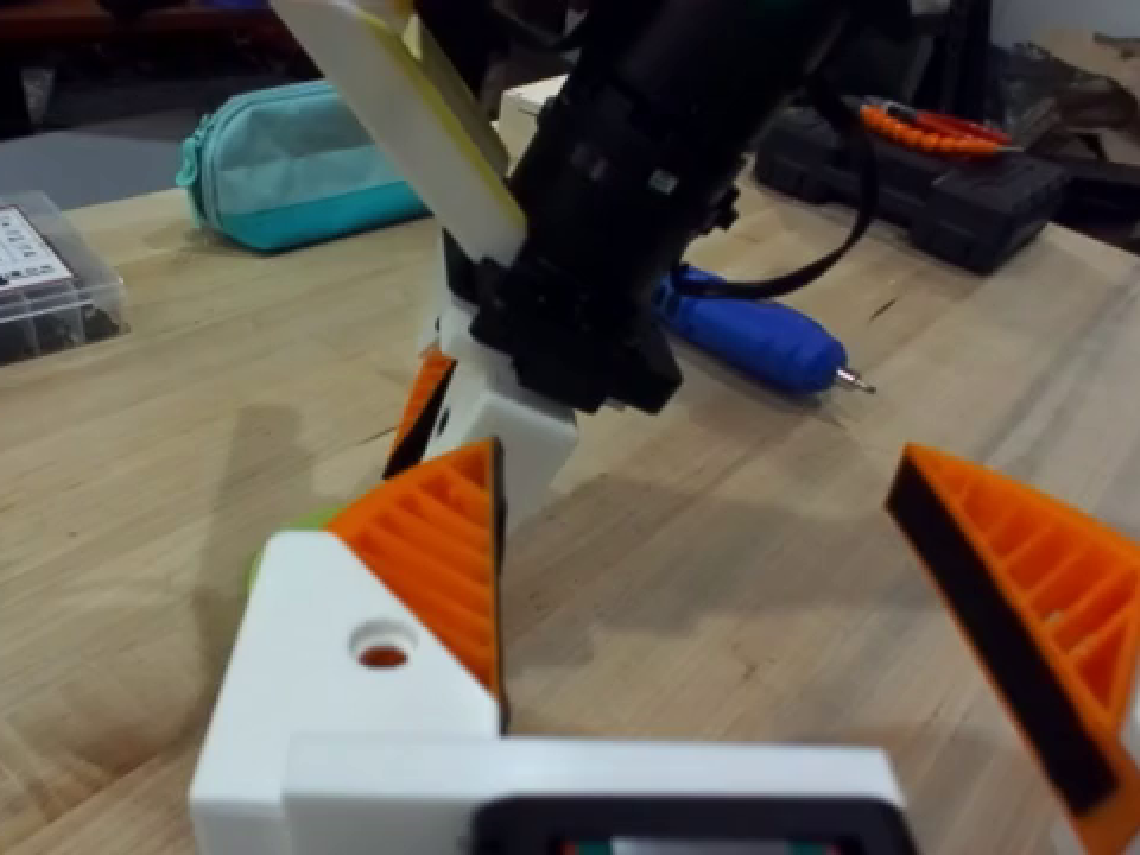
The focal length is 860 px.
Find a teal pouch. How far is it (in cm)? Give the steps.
Location: (298, 162)
Opposite edges: (274, 88), (312, 240)
Size in pixels = √((312 − 274)² + (240 − 88)²) = 157 px
True size ≈ 9.9 cm
Distance from the camera = focal length × true size / size in pixels = 860 × 9.9 / 157 = 54.2 cm
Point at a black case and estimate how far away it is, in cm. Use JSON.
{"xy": [927, 176], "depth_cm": 72.5}
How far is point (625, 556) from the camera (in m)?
0.40
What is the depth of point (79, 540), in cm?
36.4
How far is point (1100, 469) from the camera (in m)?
0.51
